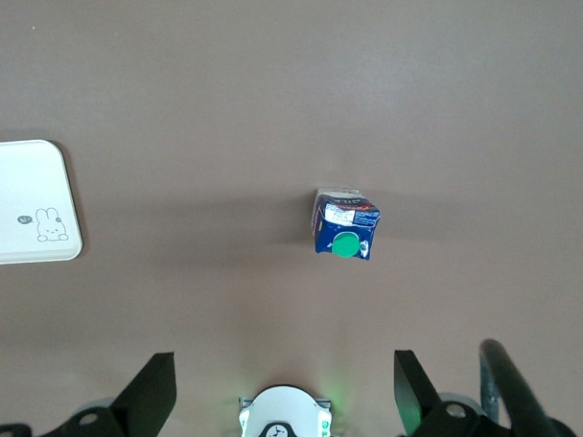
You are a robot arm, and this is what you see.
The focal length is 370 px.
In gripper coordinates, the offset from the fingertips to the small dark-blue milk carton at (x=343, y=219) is 5.6 cm right, 2.9 cm up and 29.2 cm forward.
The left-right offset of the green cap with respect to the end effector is 5.9 cm right.
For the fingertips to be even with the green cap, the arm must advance 29.1 cm.
